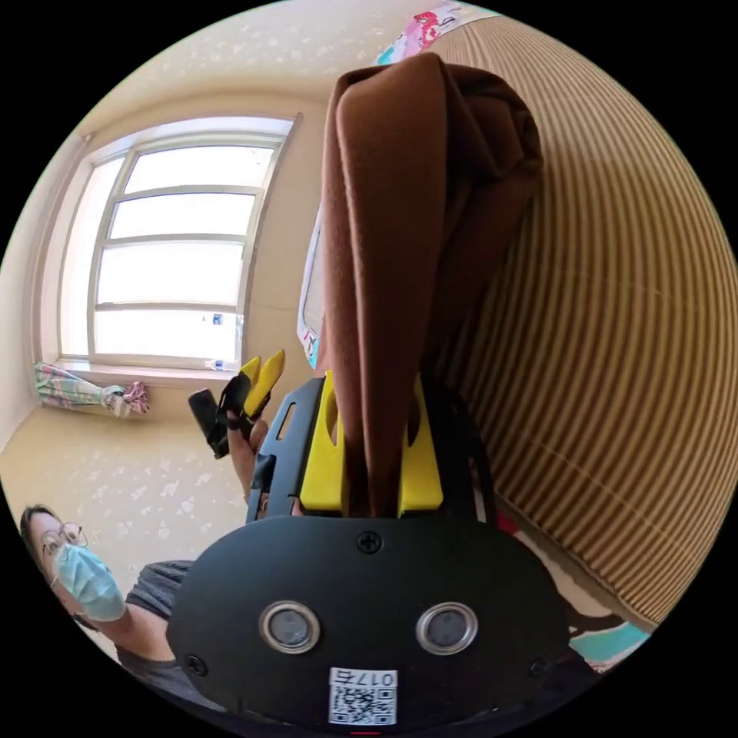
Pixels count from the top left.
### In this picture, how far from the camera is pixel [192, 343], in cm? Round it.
About 108 centimetres from the camera.

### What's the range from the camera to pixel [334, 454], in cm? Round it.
Its depth is about 7 centimetres.

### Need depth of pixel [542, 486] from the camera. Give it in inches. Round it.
3 inches from the camera.

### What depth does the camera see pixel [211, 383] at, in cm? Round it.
108 centimetres.

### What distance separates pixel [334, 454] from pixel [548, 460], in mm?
I get 103 millimetres.

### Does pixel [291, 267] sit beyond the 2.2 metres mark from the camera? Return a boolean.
False

